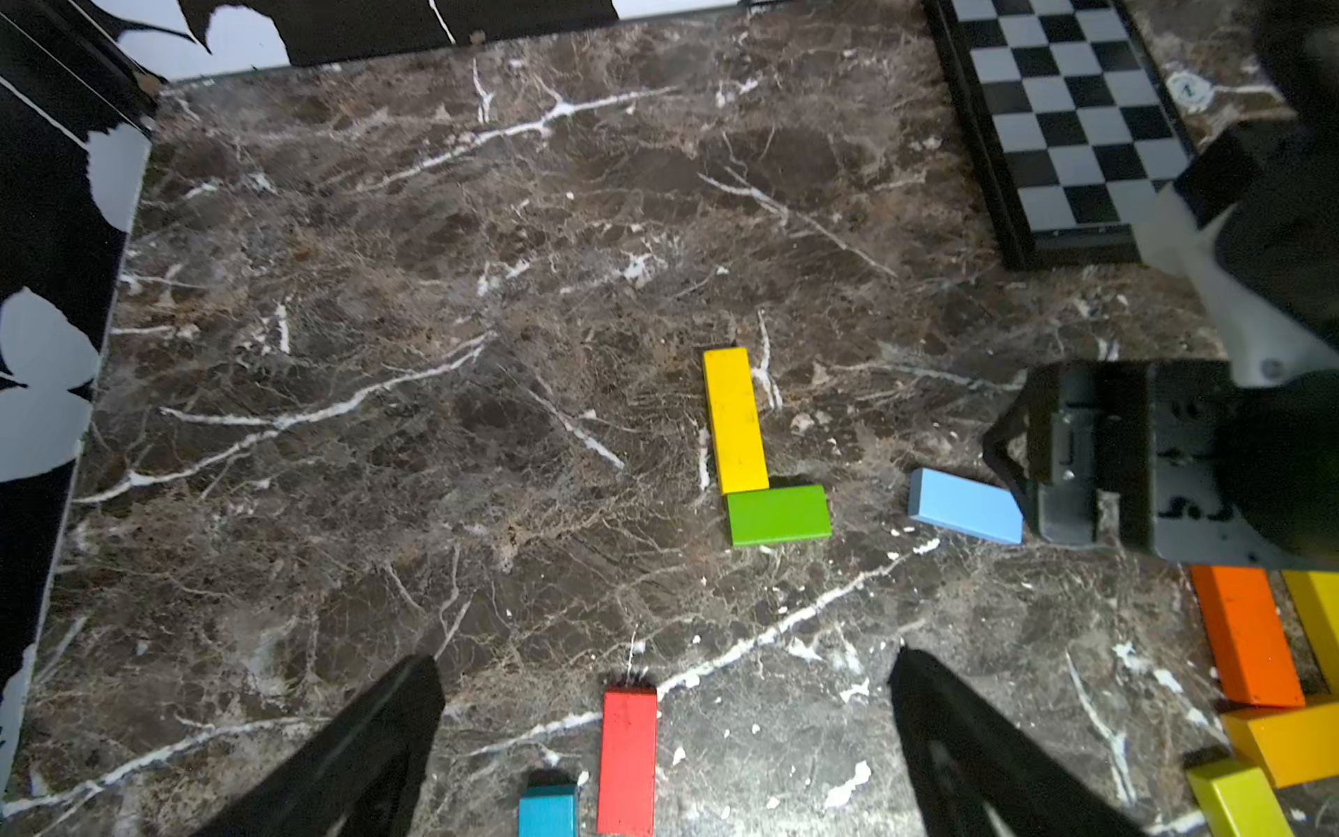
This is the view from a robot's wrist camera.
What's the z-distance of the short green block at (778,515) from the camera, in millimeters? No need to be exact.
283 mm
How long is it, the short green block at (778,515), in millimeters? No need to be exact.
60 mm
